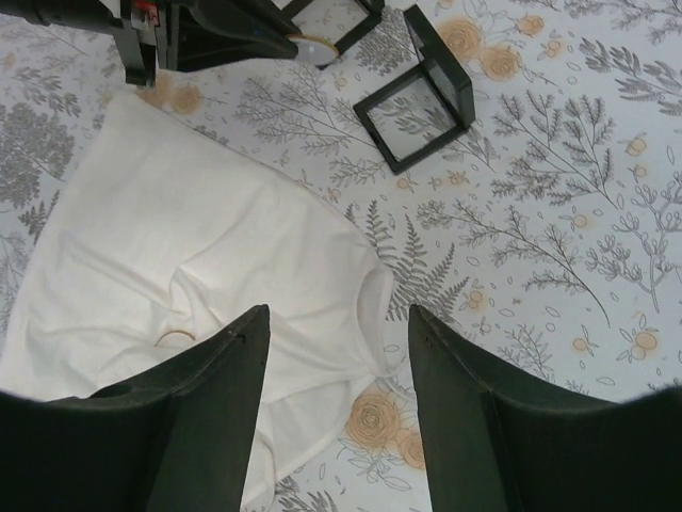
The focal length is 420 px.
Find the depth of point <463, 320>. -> Approx. 31.7 cm.
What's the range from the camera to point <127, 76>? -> Approx. 23.2 cm.
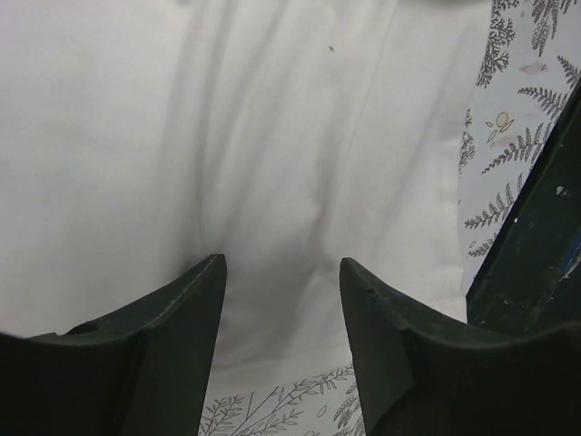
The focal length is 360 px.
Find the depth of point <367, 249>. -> Approx. 16.9 cm.
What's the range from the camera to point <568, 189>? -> Approx. 21.6 cm.
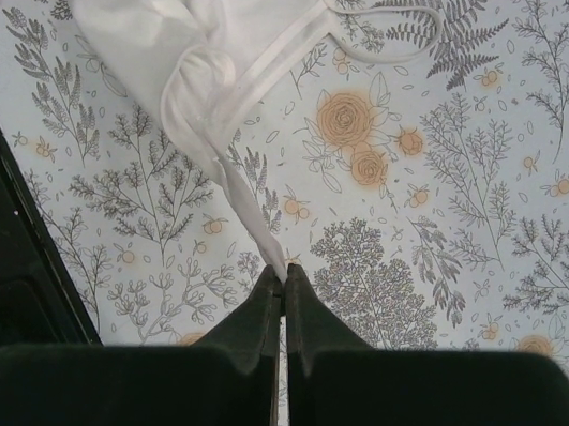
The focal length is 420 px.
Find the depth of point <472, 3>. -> Approx. 31.9 cm.
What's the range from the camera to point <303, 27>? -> Approx. 30.4 cm.
